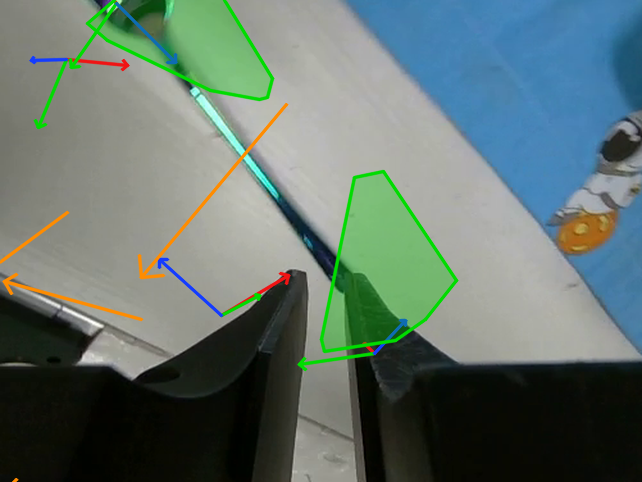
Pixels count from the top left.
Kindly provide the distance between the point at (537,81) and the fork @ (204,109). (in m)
about 0.14 m
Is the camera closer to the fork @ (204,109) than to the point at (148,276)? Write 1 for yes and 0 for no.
1
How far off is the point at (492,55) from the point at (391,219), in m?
about 0.09 m
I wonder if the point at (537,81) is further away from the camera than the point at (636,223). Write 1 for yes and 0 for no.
0
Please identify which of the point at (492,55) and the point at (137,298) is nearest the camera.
the point at (492,55)
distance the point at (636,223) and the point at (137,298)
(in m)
about 0.27 m
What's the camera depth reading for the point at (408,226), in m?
about 0.25 m
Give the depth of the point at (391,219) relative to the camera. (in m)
about 0.24 m
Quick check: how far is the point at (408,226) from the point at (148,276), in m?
about 0.13 m
